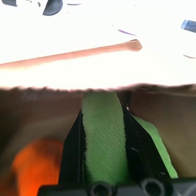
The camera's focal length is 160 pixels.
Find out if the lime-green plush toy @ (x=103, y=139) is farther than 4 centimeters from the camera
yes

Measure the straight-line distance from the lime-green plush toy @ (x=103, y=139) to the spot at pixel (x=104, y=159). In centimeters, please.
about 0.8 centimeters

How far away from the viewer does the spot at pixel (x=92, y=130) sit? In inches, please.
about 2.6 inches

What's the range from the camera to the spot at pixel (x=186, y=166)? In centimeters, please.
about 12.4 centimeters

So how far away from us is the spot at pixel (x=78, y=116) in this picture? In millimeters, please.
about 71 millimeters

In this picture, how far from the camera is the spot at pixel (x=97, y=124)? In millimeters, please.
about 68 millimeters

